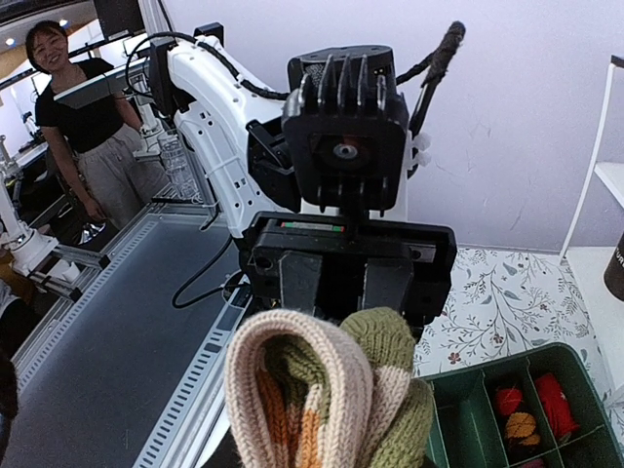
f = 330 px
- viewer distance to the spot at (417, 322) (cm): 17
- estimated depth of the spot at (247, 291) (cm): 58
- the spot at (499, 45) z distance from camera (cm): 39
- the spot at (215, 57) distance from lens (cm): 32
